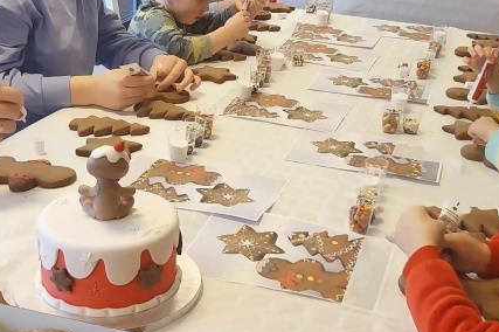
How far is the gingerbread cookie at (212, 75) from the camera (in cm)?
195.5
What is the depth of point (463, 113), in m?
1.75
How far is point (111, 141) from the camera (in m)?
1.46
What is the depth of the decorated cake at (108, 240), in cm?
92.7
